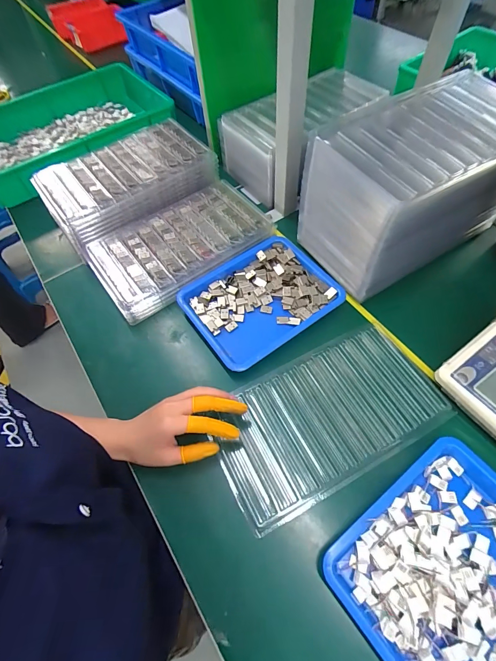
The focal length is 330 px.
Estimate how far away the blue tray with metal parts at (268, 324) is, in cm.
52.2
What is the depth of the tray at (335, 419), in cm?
43.5
